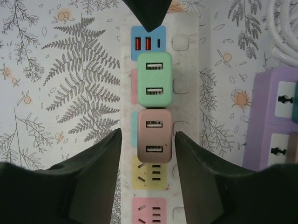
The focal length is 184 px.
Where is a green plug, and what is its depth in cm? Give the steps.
Location: (155, 78)
Edges: (155, 51), (155, 107)
Apparent size = 107 - 51 = 56 px
Physical size ≈ 4.0 cm
Distance from the camera = focal length * physical size / apparent size = 184 * 4.0 / 56 = 13.1 cm
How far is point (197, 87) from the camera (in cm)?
17.6
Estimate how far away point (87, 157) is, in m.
0.088
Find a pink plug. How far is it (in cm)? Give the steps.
Location: (154, 136)
Edges: (155, 108), (155, 163)
Apparent size = 163 - 108 = 55 px
Physical size ≈ 3.9 cm
Distance from the camera = focal length * physical size / apparent size = 184 * 3.9 / 55 = 13.0 cm
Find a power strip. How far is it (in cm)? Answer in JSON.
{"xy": [186, 60], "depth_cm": 17.6}
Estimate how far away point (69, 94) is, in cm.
21.3
